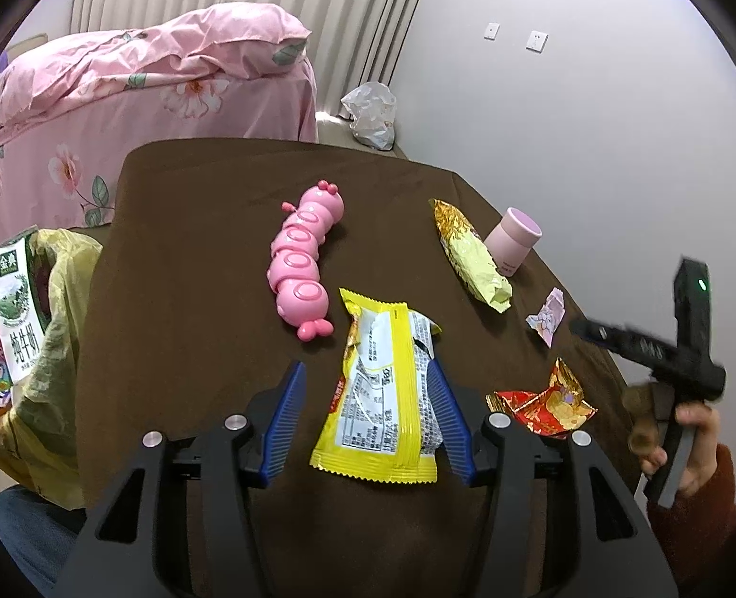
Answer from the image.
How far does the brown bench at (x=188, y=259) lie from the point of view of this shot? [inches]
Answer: 6.9 inches
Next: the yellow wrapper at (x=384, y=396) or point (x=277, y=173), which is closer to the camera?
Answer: the yellow wrapper at (x=384, y=396)
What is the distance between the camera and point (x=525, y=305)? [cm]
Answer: 28.8 centimetres
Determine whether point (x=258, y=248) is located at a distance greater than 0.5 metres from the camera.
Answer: no
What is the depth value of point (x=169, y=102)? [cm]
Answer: 29.3 centimetres
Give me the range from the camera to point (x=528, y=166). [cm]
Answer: 80.0 centimetres
